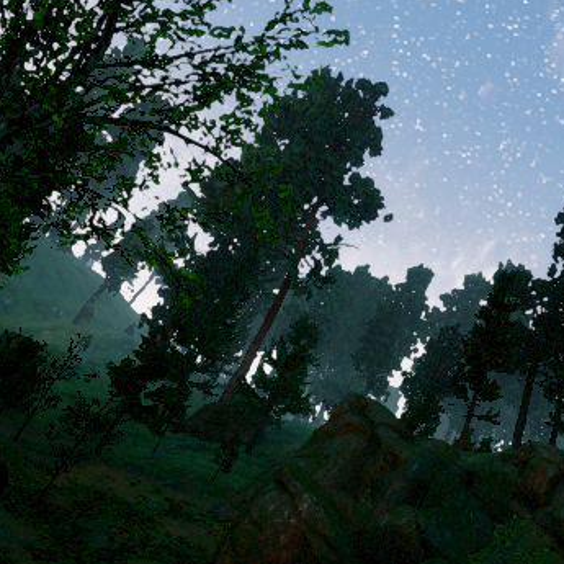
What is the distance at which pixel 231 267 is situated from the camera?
241 ft

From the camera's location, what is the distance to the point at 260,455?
6234 cm

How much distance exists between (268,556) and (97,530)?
7302 mm

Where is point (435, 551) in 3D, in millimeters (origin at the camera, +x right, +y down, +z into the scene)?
(6995, 11802, 24165)

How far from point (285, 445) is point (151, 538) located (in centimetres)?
4617

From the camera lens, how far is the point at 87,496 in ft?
94.7

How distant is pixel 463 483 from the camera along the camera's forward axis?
34183mm

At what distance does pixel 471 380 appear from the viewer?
4369 centimetres

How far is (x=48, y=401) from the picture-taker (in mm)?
40685

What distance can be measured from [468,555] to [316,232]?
47542mm

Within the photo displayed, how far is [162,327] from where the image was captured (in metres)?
43.7

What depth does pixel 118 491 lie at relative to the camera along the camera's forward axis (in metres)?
33.3

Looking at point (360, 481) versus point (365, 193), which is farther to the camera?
point (365, 193)

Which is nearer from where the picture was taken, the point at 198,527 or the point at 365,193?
the point at 198,527

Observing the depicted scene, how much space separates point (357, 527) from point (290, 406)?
35.4 m

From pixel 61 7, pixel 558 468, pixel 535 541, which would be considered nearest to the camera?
pixel 61 7

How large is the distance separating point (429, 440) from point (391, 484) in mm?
7625

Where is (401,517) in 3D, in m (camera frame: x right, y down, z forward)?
(5.81, 10.92, 25.66)

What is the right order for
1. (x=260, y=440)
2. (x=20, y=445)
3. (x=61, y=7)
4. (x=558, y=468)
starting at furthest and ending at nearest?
(x=260, y=440) → (x=20, y=445) → (x=558, y=468) → (x=61, y=7)

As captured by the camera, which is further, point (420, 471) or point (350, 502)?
point (420, 471)

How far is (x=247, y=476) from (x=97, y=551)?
32992mm

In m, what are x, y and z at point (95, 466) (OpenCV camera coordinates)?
(-11.93, 11.82, 37.69)

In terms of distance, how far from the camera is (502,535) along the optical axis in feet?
98.8
